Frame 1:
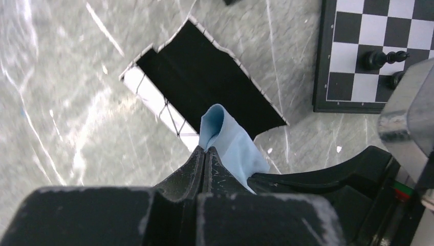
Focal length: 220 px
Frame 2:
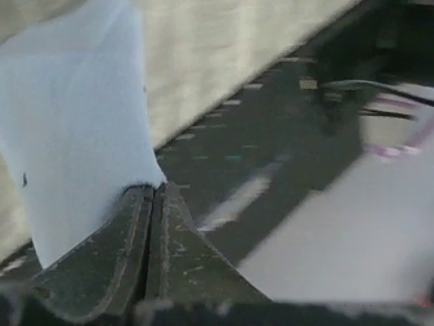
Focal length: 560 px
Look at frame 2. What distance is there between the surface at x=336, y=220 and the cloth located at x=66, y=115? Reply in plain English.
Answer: I'd say 13.2 inches.
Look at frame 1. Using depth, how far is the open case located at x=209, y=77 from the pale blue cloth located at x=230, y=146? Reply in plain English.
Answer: My estimate is 4.8 inches.
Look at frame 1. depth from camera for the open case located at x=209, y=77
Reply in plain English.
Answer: Somewhere near 10.4 inches.
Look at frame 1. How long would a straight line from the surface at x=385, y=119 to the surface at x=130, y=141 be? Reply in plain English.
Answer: It comes to 9.8 inches.
